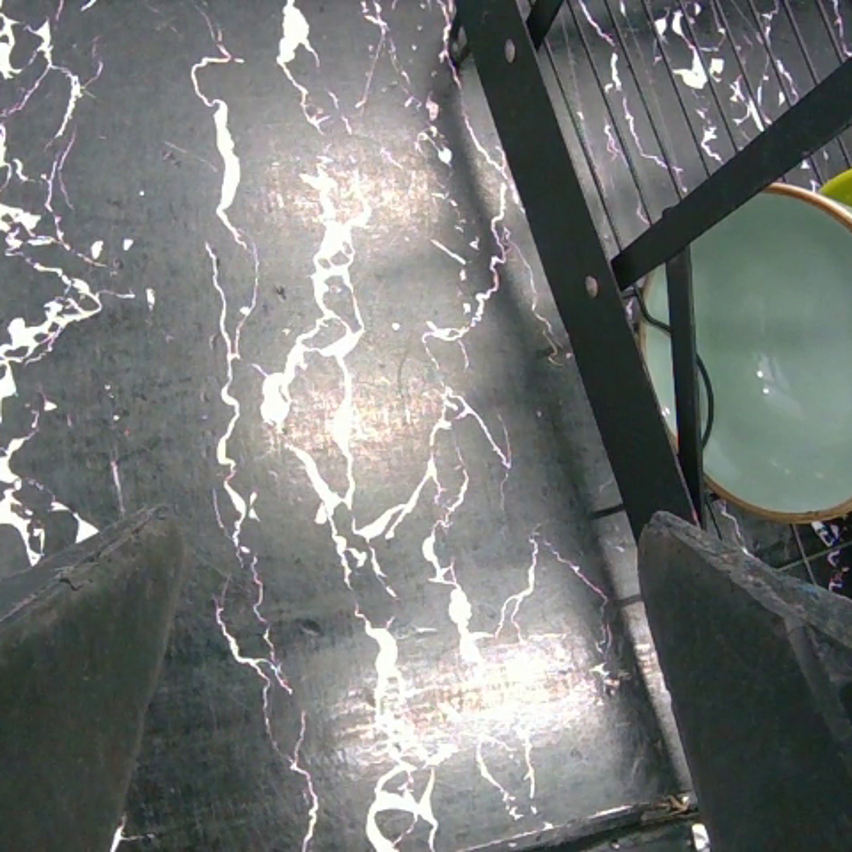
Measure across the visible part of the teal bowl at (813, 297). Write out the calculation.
Real size ≈ 10.7 cm
Edge pixels: (812, 193), (831, 518)
Apparent size = √((831 − 812)² + (518 − 193)²) = 326 px
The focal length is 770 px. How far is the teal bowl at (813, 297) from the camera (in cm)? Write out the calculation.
Depth = focal length × real size / apparent size = 770 × 10.7 / 326 = 25.3 cm
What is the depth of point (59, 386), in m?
0.293
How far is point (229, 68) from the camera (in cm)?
32.4
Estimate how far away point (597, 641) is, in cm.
31.4
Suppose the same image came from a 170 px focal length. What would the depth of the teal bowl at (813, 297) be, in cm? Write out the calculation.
Depth = focal length × real size / apparent size = 170 × 10.7 / 326 = 5.6 cm
